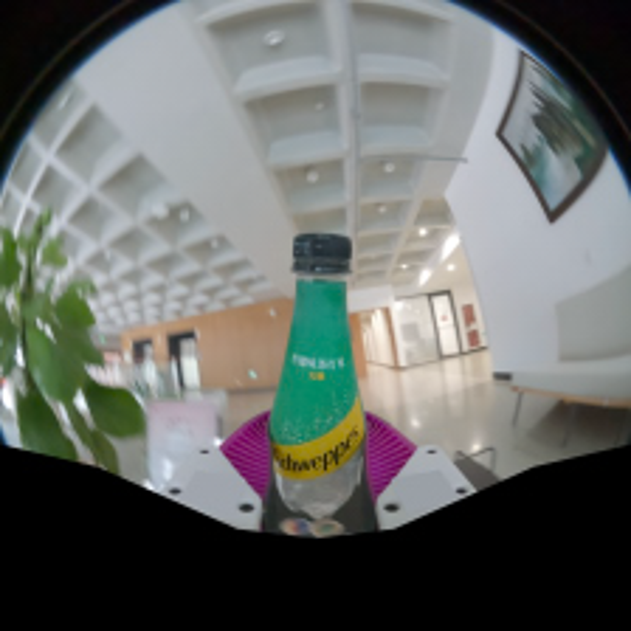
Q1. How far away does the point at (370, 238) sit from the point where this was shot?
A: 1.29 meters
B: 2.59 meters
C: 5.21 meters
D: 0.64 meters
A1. C

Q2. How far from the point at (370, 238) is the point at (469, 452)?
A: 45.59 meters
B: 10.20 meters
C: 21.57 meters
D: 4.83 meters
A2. D

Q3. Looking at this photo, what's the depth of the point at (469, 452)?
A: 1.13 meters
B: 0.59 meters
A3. A

